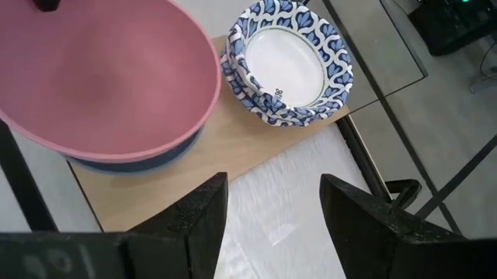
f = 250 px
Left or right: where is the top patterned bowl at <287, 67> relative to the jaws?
right
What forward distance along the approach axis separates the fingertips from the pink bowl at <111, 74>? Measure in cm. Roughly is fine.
13
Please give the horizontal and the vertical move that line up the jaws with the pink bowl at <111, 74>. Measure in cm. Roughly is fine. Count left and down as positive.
14, -3
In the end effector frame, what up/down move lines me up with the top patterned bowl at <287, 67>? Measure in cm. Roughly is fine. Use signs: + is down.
-3
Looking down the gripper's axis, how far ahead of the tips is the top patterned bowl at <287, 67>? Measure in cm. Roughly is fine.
29
